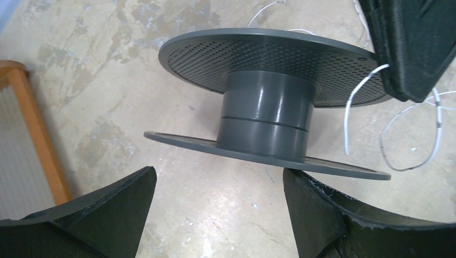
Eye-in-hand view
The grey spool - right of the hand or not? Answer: Yes
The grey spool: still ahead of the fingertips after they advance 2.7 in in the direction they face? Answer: No
